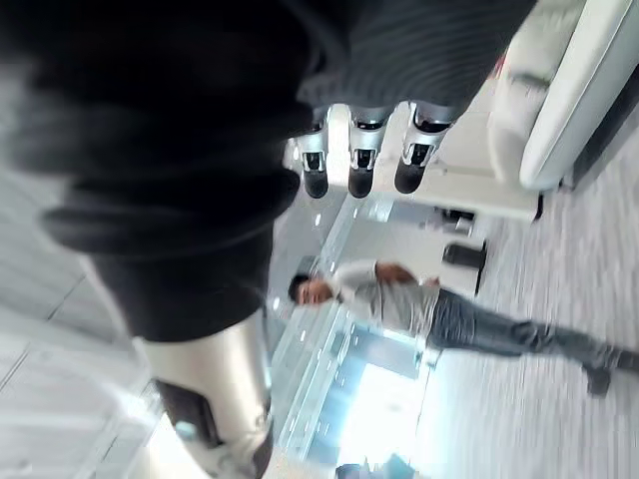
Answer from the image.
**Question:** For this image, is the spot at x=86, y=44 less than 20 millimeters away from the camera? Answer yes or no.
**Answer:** No

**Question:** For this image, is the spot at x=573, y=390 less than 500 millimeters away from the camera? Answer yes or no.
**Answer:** No

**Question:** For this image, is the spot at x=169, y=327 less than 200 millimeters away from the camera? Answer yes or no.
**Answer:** Yes

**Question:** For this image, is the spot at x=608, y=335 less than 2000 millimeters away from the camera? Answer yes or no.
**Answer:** Yes

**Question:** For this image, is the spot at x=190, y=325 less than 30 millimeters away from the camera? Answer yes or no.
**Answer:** No

